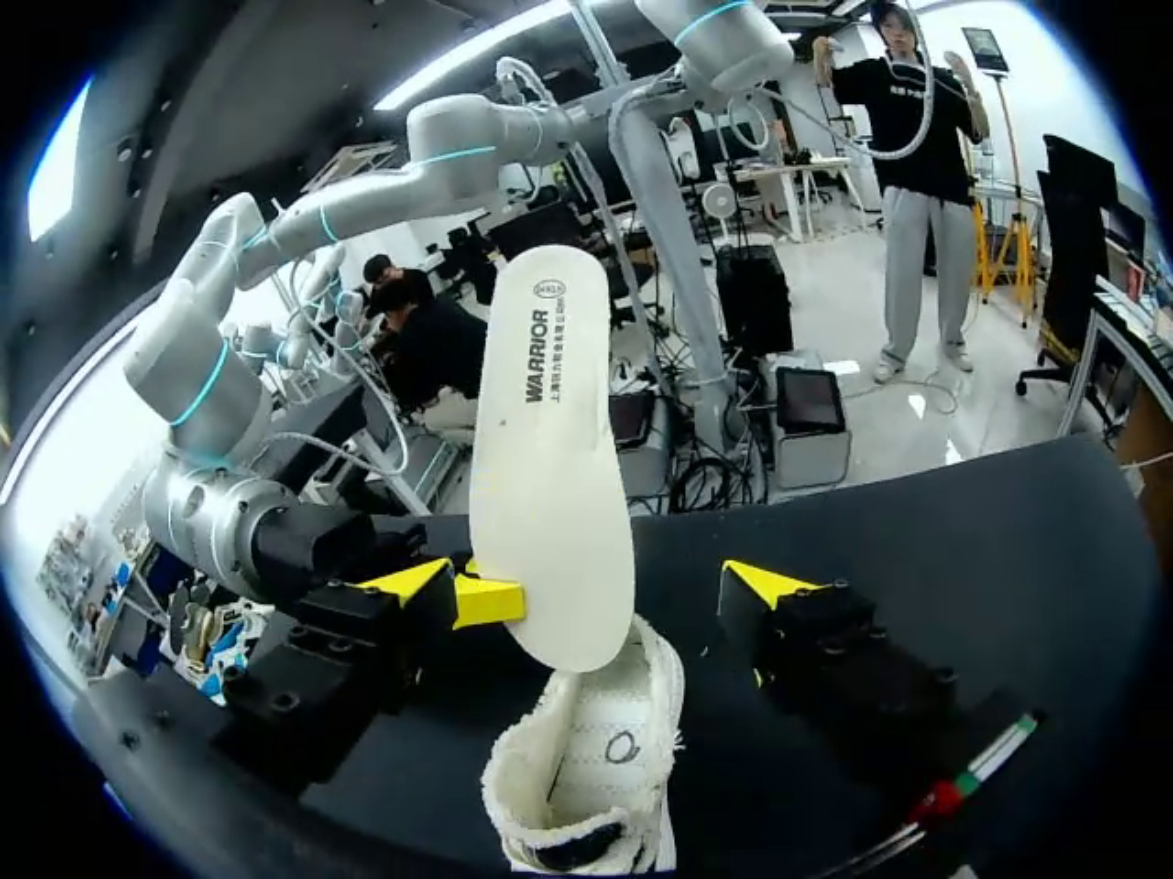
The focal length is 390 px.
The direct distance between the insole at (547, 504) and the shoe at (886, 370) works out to 181.4 centimetres.
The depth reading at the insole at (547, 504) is 19.4 centimetres.
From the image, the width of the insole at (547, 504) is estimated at 7.6 centimetres.
